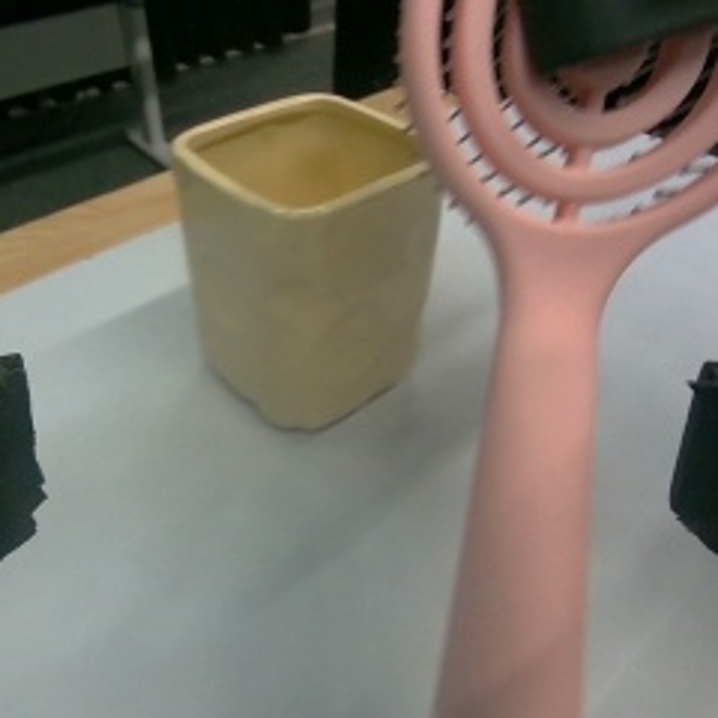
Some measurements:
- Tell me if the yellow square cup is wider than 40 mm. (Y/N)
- Y
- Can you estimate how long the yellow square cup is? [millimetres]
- 135 mm
